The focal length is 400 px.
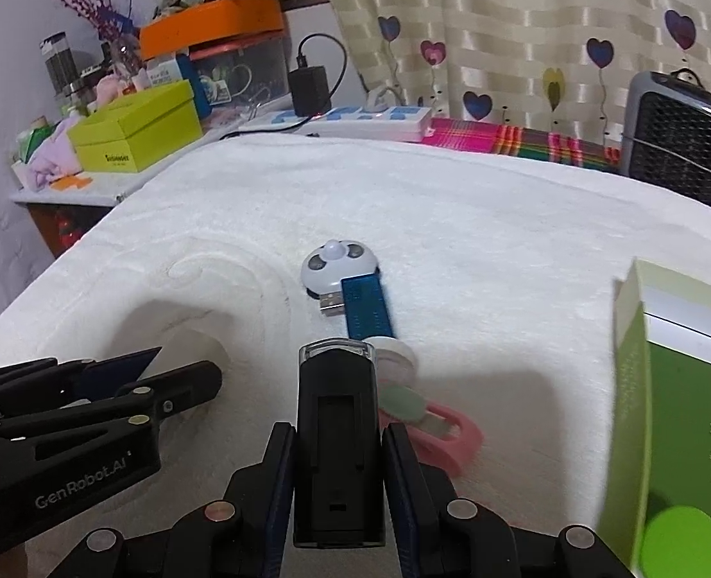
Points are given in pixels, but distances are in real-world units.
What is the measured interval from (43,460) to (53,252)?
1.20 m

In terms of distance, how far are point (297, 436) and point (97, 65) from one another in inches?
46.84

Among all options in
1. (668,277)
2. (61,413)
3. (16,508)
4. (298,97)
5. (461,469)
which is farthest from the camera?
(298,97)

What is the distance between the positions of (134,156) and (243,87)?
285 mm

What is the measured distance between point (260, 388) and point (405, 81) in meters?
0.62

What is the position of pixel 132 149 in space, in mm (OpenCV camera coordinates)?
(-337, -225, 513)

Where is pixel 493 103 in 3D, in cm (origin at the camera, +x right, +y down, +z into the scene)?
(22.2, -30.3, 56.1)

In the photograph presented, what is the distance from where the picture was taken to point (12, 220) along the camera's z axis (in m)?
0.79

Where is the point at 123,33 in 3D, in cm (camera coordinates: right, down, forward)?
(-55.3, -65.9, 70.0)

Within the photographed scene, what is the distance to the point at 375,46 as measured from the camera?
60.2 cm

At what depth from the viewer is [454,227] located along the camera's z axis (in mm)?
268

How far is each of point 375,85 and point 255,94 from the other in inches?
9.63

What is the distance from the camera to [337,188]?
12.86 inches

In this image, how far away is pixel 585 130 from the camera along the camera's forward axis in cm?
51.3

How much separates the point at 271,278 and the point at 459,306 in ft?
0.39

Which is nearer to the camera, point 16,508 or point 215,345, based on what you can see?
point 16,508

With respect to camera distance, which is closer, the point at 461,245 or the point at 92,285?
the point at 461,245

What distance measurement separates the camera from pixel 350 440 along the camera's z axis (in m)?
0.10

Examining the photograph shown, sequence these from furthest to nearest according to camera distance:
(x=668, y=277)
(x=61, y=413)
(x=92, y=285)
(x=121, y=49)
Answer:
(x=121, y=49) > (x=92, y=285) > (x=668, y=277) > (x=61, y=413)

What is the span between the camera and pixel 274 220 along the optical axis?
301mm

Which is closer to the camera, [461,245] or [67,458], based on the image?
[67,458]

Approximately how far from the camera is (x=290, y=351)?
202mm

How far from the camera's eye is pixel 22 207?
2.666ft
